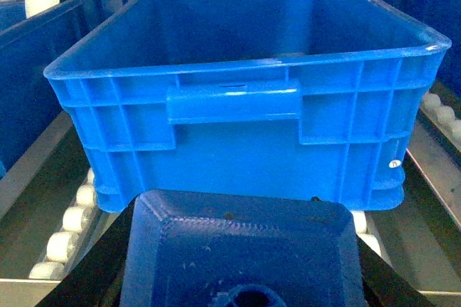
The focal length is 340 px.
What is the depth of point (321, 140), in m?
0.279
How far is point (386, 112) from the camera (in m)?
0.261
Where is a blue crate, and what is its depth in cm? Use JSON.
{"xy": [243, 115], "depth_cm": 25.6}
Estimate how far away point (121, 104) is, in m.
0.277
